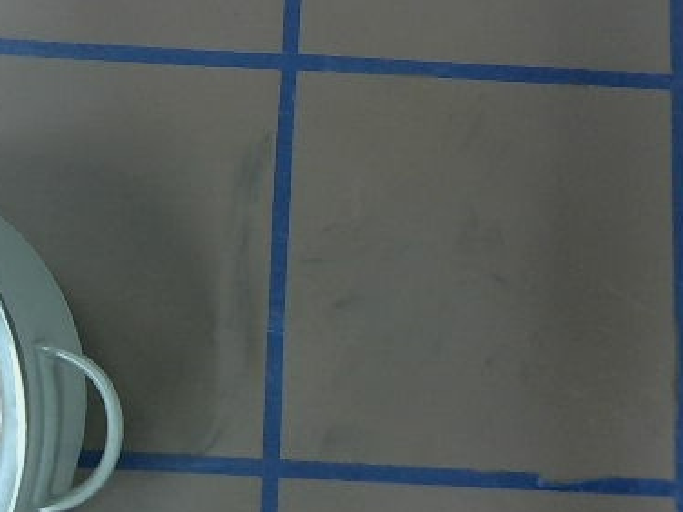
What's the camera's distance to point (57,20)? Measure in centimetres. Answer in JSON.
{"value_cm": 48.3}

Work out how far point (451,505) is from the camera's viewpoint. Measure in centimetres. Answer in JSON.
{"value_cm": 49.5}

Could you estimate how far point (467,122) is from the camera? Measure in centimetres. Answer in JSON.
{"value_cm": 50.7}

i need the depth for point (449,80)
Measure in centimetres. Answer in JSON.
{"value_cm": 50.7}

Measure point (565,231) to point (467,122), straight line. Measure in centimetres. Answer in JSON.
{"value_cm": 8.6}

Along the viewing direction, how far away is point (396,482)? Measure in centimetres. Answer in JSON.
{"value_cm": 49.2}

